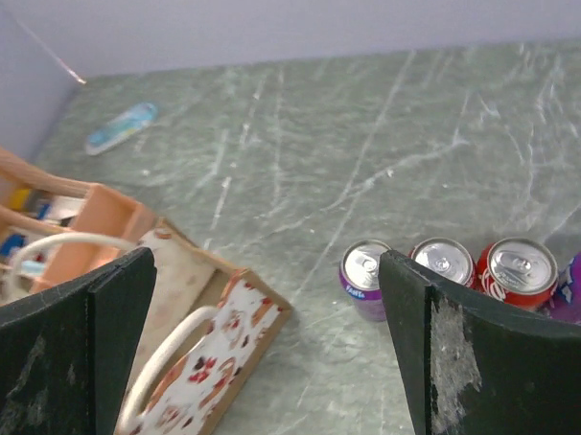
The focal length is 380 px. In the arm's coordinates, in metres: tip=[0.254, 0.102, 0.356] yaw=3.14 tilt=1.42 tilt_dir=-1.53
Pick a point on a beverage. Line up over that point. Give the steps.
Beverage: pixel (518, 268)
Spot straight below the gripper: (371, 367)
Gap right in the picture ≈ 0.148 m
Gap up in the picture ≈ 0.061 m
Picture right, in the arm's axes = (cos(yaw), sin(yaw)) = (cos(3.14), sin(3.14)) = (-1.000, 0.002)
Picture up, in the arm's axes = (-sin(yaw), cos(yaw)) = (-0.002, -1.000)
Move = gap right * picture right + gap up * picture up = 0.148 * (-1.000, 0.002) + 0.061 * (-0.002, -1.000) = (-0.148, -0.061) m
New position = tip + move = (0.254, 0.102) + (-0.148, -0.061) = (0.106, 0.041) m
Distance to move = sqrt((-0.148)^2 + (-0.061)^2) = 0.160 m
Already lined up (within 0.02 m)? 0.160 >= 0.02, so no
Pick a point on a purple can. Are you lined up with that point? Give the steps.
Purple can: pixel (358, 271)
Spot straight below the gripper: (371, 367)
Gap right in the picture ≈ 0.008 m (as if seen from straight overhead; perspective puts the point's pixel left of the landing spot)
Gap up in the picture ≈ 0.075 m
Picture right, in the arm's axes = (cos(yaw), sin(yaw)) = (cos(3.14), sin(3.14)) = (-1.000, 0.002)
Picture up, in the arm's axes = (-sin(yaw), cos(yaw)) = (-0.002, -1.000)
Move = gap right * picture right + gap up * picture up = 0.008 * (-1.000, 0.002) + 0.075 * (-0.002, -1.000) = (-0.008, -0.075) m
New position = tip + move = (0.254, 0.102) + (-0.008, -0.075) = (0.246, 0.027) m
Distance to move = sqrt((-0.008)^2 + (-0.075)^2) = 0.075 m
Lined up (within 0.02 m)? 0.075 >= 0.02, so no
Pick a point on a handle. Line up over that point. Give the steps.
Handle: pixel (127, 422)
Spot straight below the gripper: (371, 367)
Gap right in the picture ≈ -0.188 m
Gap up in the picture ≈ -0.056 m
Picture right, in the arm's axes = (cos(yaw), sin(yaw)) = (cos(3.14), sin(3.14)) = (-1.000, 0.002)
Picture up, in the arm's axes = (-sin(yaw), cos(yaw)) = (-0.002, -1.000)
Move = gap right * picture right + gap up * picture up = -0.188 * (-1.000, 0.002) + (-0.056) * (-0.002, -1.000) = (0.188, 0.056) m
New position = tip + move = (0.254, 0.102) + (0.188, 0.056) = (0.442, 0.158) m
Distance to move = sqrt(0.188^2 + 0.056^2) = 0.196 m
Already lined up (within 0.02 m)? 0.196 >= 0.02, so no
